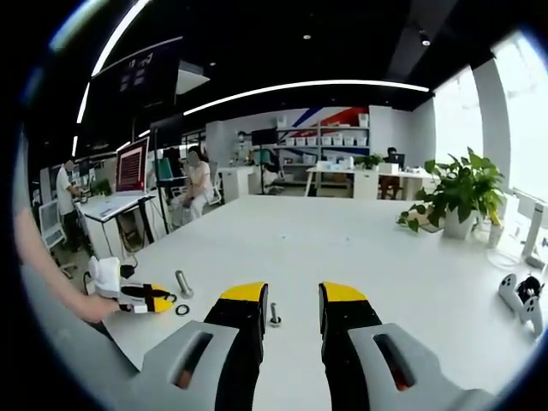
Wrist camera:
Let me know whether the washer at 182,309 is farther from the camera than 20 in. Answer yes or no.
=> No.
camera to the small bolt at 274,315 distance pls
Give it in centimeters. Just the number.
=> 25.5
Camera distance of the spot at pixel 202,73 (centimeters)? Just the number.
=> 222.8
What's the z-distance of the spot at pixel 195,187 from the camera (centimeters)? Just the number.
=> 212.6
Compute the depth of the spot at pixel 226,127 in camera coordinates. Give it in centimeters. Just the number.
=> 591.0
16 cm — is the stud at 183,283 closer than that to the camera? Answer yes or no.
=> No.
